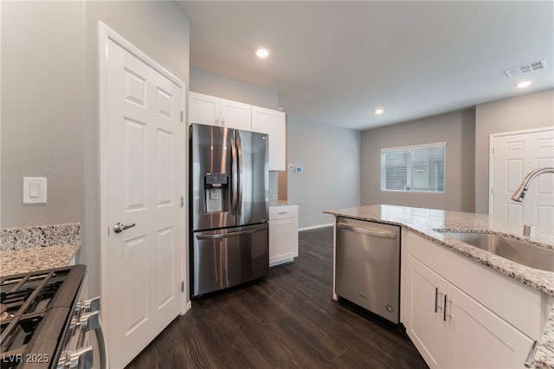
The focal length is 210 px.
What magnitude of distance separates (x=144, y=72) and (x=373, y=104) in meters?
4.09

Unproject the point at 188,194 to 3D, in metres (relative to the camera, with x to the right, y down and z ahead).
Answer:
(-0.90, 0.10, 2.17)

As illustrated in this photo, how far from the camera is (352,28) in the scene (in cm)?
215

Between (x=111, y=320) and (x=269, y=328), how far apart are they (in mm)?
1165

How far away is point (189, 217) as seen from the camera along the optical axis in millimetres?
2209

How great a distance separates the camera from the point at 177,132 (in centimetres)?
192

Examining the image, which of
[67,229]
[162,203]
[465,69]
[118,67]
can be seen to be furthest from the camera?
[465,69]

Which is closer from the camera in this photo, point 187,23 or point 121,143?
point 121,143

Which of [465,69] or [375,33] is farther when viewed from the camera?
[465,69]

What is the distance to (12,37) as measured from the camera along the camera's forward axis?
40.8 inches

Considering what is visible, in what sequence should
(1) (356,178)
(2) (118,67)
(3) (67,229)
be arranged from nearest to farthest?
(3) (67,229) < (2) (118,67) < (1) (356,178)

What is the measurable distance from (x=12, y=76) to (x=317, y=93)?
141 inches

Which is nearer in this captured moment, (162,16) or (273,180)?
(162,16)

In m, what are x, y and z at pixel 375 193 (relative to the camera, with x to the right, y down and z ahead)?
(2.93, 0.27, 6.39)

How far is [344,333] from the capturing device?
179 centimetres

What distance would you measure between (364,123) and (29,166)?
6.18 metres

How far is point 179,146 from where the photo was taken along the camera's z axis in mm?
1953

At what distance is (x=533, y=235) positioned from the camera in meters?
1.30

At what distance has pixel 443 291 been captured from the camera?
124 cm

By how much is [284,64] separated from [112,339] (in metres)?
3.16

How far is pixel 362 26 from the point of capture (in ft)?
6.96

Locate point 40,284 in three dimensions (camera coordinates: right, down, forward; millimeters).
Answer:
(-757, 320, 686)

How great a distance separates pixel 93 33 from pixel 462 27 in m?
3.10
